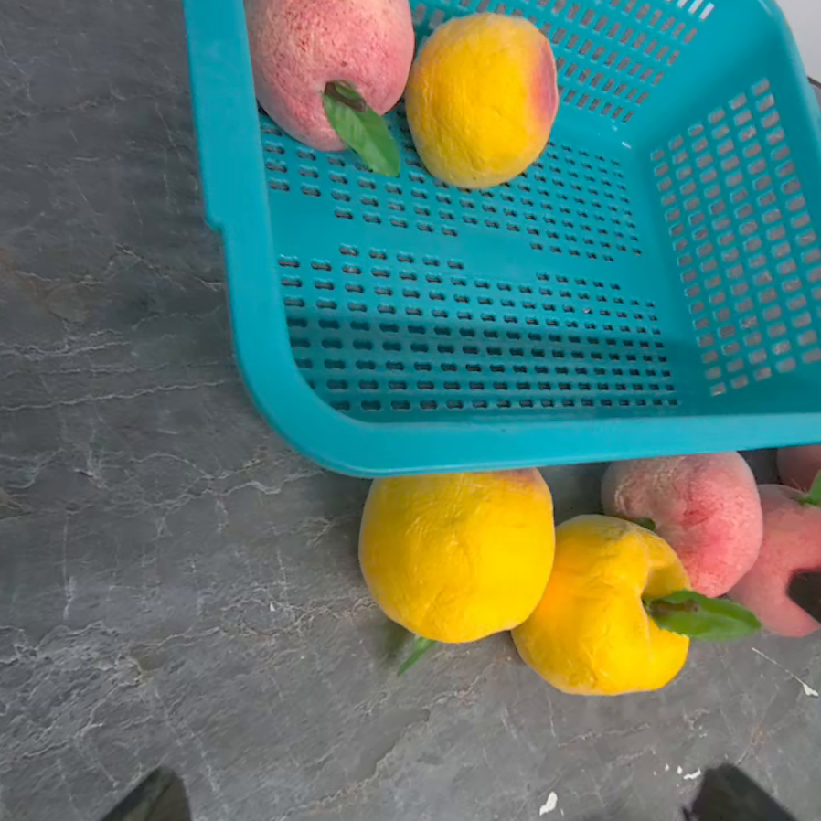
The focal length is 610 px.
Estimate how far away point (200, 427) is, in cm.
24.1
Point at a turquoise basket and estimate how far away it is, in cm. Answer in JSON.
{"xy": [632, 304], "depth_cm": 39.4}
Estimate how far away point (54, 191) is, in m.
0.235
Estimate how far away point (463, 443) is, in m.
0.171
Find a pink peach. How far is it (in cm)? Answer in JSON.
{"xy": [808, 533], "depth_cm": 32.7}
